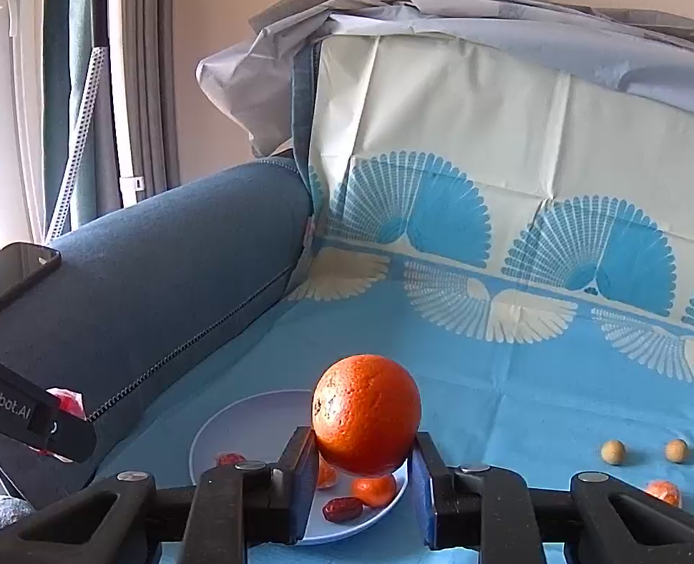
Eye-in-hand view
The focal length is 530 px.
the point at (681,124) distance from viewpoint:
26 in
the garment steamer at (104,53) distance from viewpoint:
33 in
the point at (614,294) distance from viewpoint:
30 in
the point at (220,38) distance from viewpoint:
43 in
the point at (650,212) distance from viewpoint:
28 in
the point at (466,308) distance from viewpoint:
31 in
